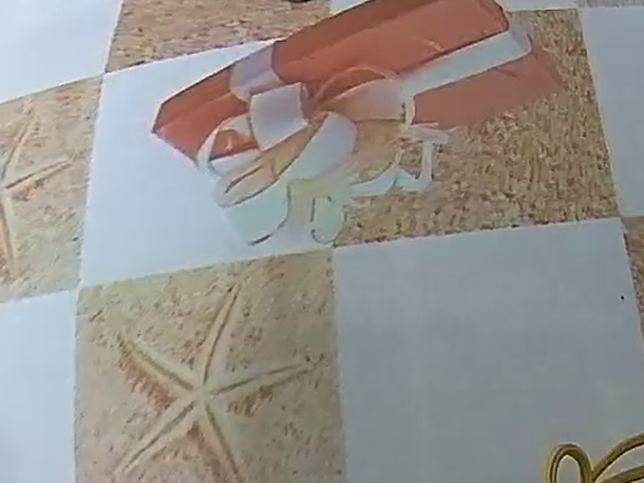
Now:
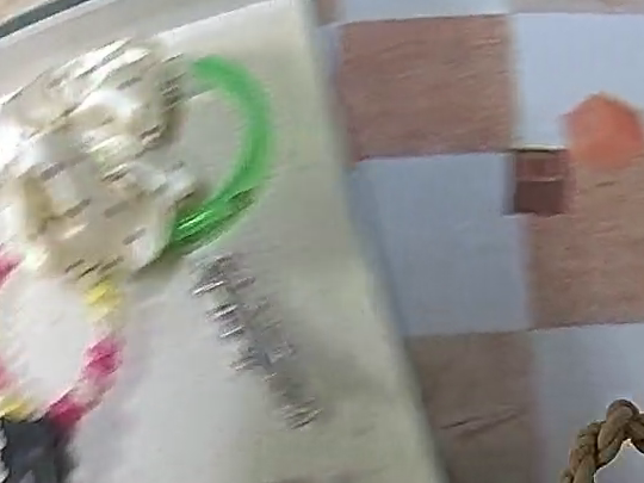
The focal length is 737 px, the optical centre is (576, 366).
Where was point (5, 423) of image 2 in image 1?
out of view
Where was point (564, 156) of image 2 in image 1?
out of view
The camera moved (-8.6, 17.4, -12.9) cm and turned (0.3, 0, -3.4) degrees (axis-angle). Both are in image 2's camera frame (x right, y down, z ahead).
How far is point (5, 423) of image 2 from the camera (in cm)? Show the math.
Match in image 1: out of view, so can't triangulate
Estimated depth ≈ 18.1 cm
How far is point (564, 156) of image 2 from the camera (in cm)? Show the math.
Match in image 1: out of view, so can't triangulate
Estimated depth ≈ 25.1 cm
